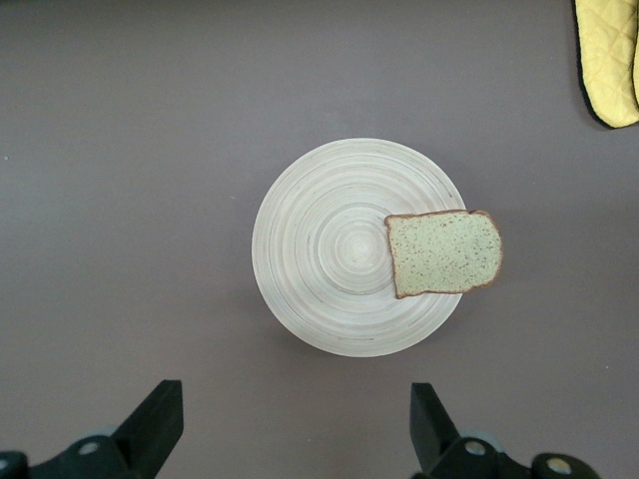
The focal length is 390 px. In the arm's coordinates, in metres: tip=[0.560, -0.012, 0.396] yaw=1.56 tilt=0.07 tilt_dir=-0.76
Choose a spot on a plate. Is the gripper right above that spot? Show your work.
Plate: pixel (329, 249)
Where the gripper would land: (328, 249)
Gap right in the picture ≈ 0.002 m
Gap up in the picture ≈ 0.000 m
Picture right, in the arm's axes = (cos(yaw), sin(yaw)) = (cos(1.56), sin(1.56)) = (0.011, 1.000)
Picture up, in the arm's axes = (-sin(yaw), cos(yaw)) = (-1.000, 0.011)
Move = gap right · picture right + gap up · picture up = 0.002 · (0.011, 1.000) + 0.000 · (-1.000, 0.011) = (0.000, 0.002) m
Goal = tip + move = (0.560, -0.012) + (0.000, 0.002) = (0.560, -0.010) m
Length of the move = √(0.000² + 0.002²) = 0.002 m
Lined up (within 0.02 m)? 0.002 < 0.02, so yes
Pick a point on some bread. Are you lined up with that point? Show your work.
Bread: pixel (444, 252)
Where the gripper would land: (328, 249)
Gap right in the picture ≈ 0.153 m
Gap up in the picture ≈ 0.001 m
Picture right, in the arm's axes = (cos(yaw), sin(yaw)) = (cos(1.56), sin(1.56)) = (0.011, 1.000)
Picture up, in the arm's axes = (-sin(yaw), cos(yaw)) = (-1.000, 0.011)
Move = gap right · picture right + gap up · picture up = 0.153 · (0.011, 1.000) + 0.001 · (-1.000, 0.011) = (0.001, 0.153) m
Goal = tip + move = (0.560, -0.012) + (0.001, 0.153) = (0.561, 0.141) m
Length of the move = √(0.001² + 0.153²) = 0.153 m
Lined up (within 0.02 m)? 0.153 ≥ 0.02, so no
